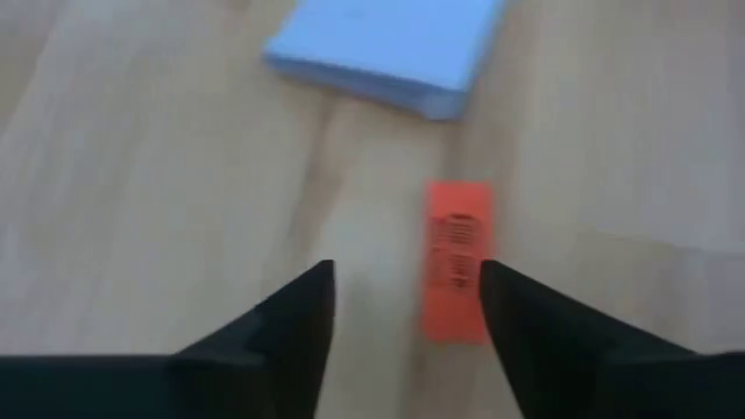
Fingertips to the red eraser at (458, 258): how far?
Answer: 0.020 m
